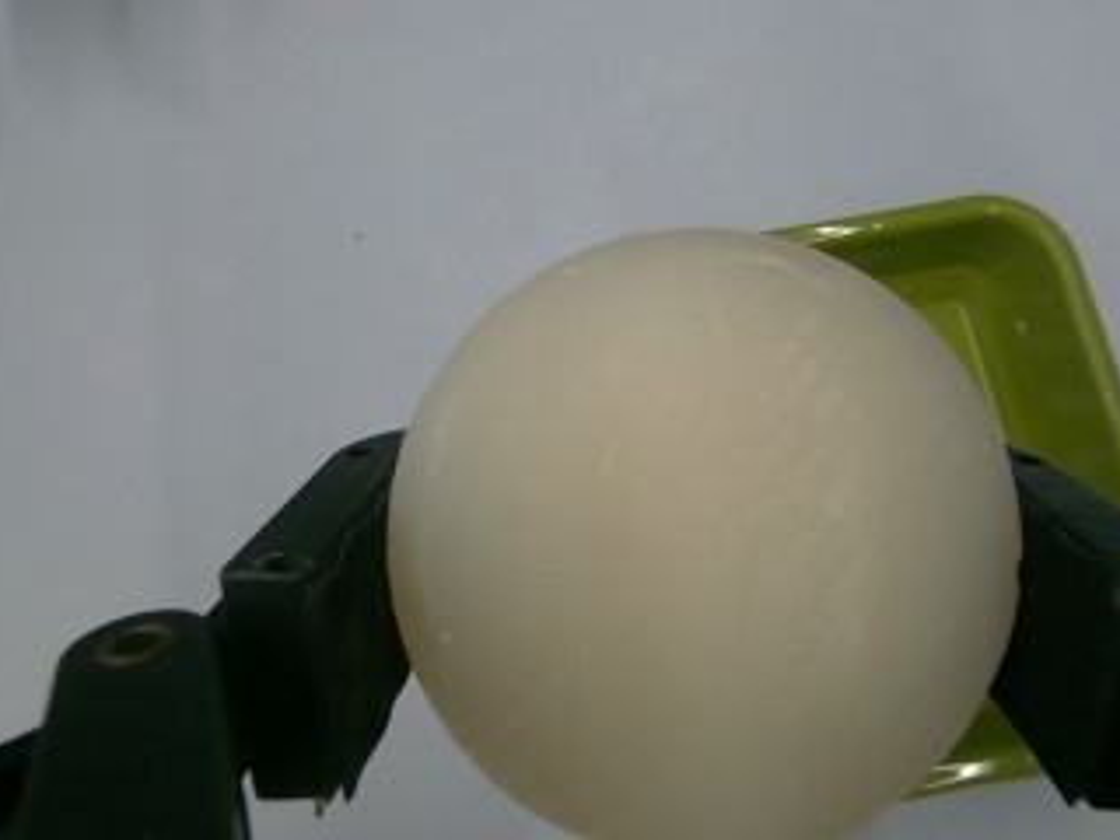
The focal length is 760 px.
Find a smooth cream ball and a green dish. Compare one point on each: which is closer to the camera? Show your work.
Smooth cream ball: pixel (705, 505), depth ≈ 7.0 cm
Green dish: pixel (974, 257), depth ≈ 19.3 cm
Compare the depths: 7.0 < 19.3
Answer: smooth cream ball
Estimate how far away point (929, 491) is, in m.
0.07
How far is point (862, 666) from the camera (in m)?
0.07
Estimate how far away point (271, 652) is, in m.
0.07
